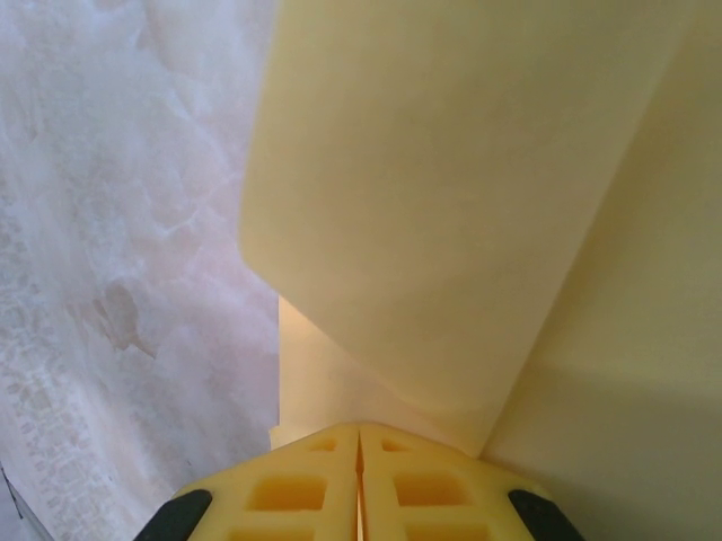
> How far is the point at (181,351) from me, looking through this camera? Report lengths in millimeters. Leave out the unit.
136
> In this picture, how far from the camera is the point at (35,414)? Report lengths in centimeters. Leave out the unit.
31.2
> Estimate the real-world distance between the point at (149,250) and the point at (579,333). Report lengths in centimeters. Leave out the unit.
11.7
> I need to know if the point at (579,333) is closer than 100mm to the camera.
yes
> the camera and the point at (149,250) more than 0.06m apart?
yes
